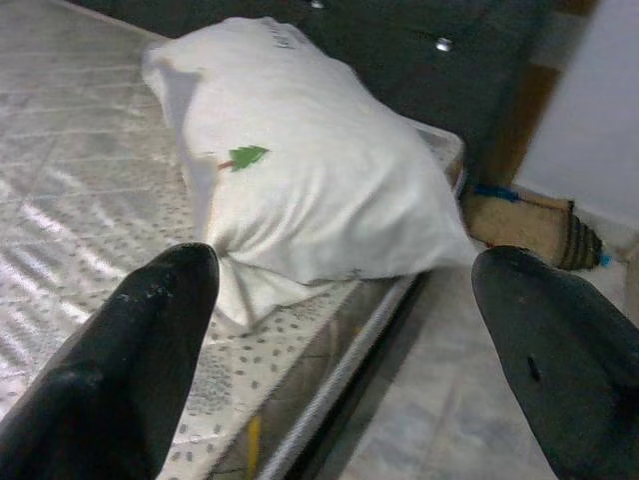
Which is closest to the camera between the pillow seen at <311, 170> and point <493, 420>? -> the pillow seen at <311, 170>
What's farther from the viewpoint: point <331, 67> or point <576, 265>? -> point <576, 265>
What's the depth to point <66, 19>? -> about 110.1 cm
